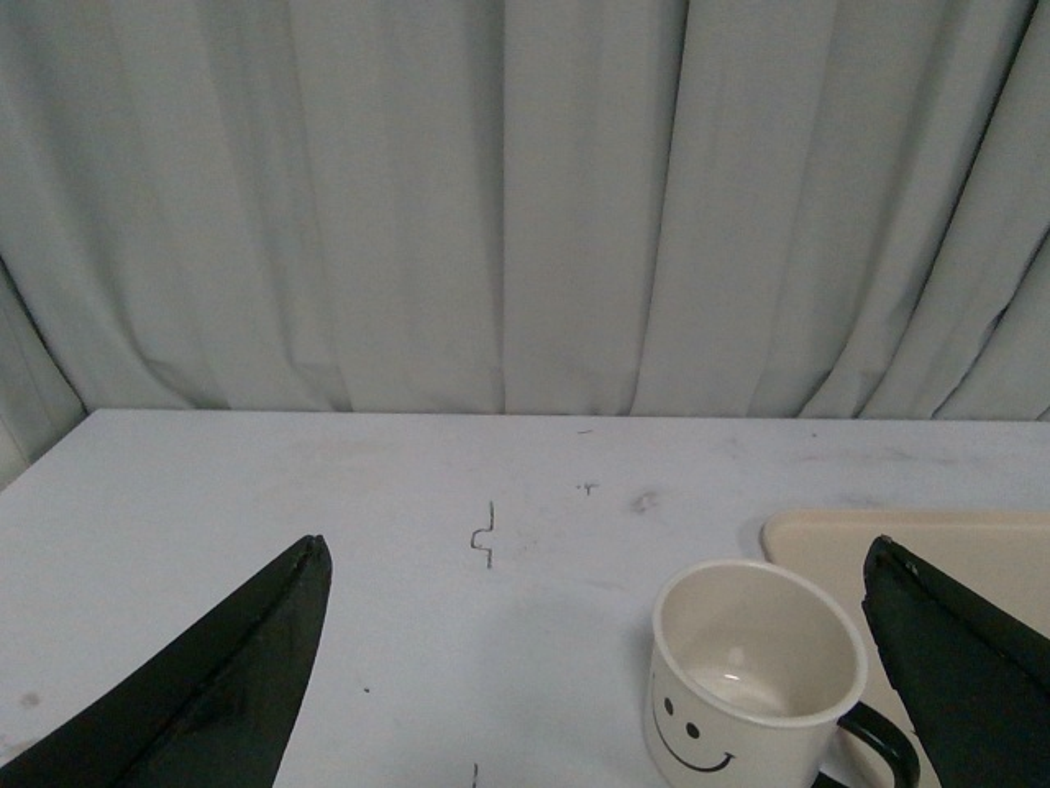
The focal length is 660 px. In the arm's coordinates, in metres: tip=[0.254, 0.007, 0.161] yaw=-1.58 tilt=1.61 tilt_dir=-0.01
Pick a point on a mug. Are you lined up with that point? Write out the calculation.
Mug: pixel (760, 660)
Where the gripper would land if lowered vertically: below the image
Gap right in the image ≈ 0.130 m
Gap up in the image ≈ 0.178 m
Image right, in the arm's axes = (cos(yaw), sin(yaw)) = (cos(-1.58), sin(-1.58)) = (-0.009, -1.000)
Image up, in the arm's axes = (-sin(yaw), cos(yaw)) = (1.000, -0.009)
Move = gap right × image right + gap up × image up = 0.130 × (-0.009, -1.000) + 0.178 × (1.000, -0.009) = (0.177, -0.132) m
New position = tip + move = (0.254, 0.007) + (0.177, -0.132) = (0.431, -0.125) m
Distance to move = √(0.177² + (-0.132)²) = 0.221 m
Lined up (within 0.02 m)? 0.221 ≥ 0.02, so no
